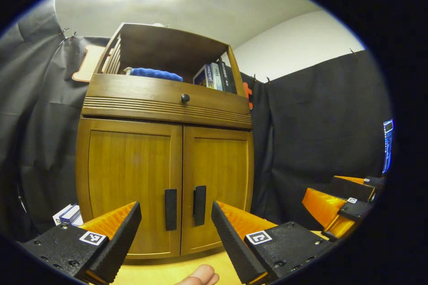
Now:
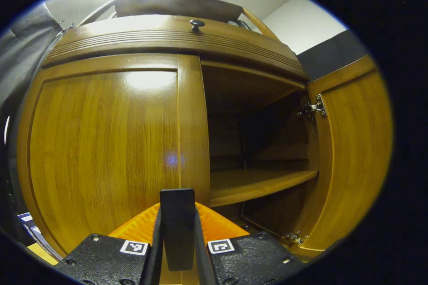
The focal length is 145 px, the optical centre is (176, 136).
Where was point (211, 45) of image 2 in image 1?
[190, 116]
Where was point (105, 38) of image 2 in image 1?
[128, 103]
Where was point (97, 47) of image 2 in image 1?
[124, 111]
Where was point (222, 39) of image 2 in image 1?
[197, 109]
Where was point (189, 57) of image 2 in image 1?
[177, 127]
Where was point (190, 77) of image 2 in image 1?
[177, 141]
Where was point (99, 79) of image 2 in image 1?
[131, 138]
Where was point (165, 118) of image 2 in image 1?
[164, 161]
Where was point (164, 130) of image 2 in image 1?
[163, 166]
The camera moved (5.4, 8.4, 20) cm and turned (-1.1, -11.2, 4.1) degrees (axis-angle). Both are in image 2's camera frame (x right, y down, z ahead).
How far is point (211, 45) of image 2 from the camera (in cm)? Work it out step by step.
In image 1: (190, 116)
Lens distortion: too large to triangulate
Estimated depth: about 17.4 cm
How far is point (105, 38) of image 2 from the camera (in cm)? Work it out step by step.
In image 1: (128, 103)
Lens distortion: too large to triangulate
Estimated depth: about 16.0 cm
